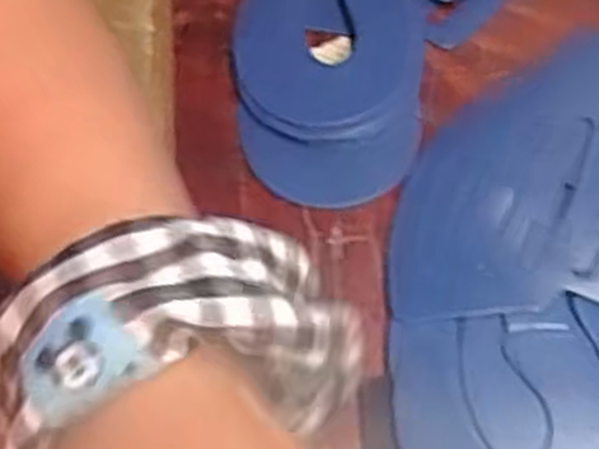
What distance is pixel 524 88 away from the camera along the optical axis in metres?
0.430

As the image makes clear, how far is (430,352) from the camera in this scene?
0.380m

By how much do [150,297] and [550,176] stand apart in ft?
0.771

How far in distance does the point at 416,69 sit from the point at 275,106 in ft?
0.219

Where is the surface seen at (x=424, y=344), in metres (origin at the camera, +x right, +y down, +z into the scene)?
(0.049, 0.046, 0.382)

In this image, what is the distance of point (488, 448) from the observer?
1.186 feet

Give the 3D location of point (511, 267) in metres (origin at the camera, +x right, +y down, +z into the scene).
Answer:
(0.085, 0.017, 0.390)

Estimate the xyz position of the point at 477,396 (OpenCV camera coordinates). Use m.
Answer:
(0.067, 0.064, 0.370)

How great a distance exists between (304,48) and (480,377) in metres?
0.166

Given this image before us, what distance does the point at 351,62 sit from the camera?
1.437 ft

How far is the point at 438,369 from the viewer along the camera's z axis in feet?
1.237

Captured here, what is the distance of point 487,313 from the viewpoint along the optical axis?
1.255ft

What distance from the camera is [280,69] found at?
0.432 meters

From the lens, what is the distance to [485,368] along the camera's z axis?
0.374 metres

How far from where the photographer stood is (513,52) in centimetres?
44.1
